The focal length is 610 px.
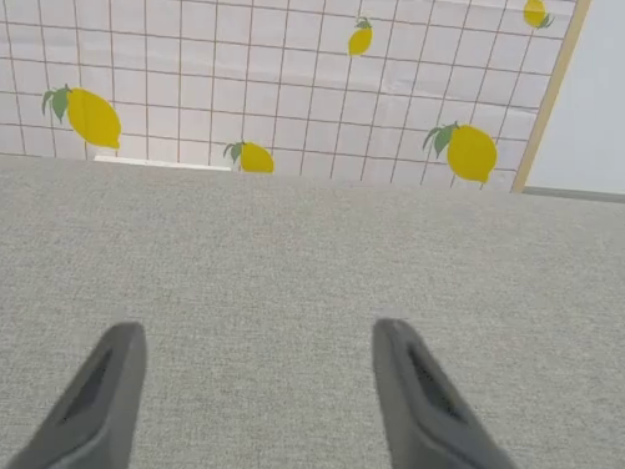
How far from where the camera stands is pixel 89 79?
2.694ft

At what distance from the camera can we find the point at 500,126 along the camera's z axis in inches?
35.34

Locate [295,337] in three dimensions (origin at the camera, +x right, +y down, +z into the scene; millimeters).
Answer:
(-8, 45, 271)

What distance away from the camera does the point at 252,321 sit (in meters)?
0.278

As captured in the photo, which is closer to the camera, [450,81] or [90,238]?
[90,238]

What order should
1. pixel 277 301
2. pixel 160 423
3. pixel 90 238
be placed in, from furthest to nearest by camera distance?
pixel 90 238 > pixel 277 301 > pixel 160 423

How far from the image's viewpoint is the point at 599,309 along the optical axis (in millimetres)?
323

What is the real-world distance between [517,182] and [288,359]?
755 millimetres

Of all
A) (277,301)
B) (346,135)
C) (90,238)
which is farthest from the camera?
(346,135)

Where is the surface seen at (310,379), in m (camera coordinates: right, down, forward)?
(-0.001, 0.059, 0.249)

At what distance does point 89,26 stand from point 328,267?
24.38 inches

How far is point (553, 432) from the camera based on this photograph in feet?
0.805

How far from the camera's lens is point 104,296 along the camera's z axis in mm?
279

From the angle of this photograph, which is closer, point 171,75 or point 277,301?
point 277,301

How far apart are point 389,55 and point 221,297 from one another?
24.56 inches

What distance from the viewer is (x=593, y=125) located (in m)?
1.075

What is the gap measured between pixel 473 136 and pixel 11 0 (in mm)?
636

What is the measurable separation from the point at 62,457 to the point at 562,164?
1133 millimetres

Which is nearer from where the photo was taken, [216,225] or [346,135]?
[216,225]

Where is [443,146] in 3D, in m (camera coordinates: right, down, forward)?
(0.179, -0.121, 0.907)

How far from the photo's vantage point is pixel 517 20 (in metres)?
0.831

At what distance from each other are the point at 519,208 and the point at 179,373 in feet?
0.894

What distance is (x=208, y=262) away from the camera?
31.4cm
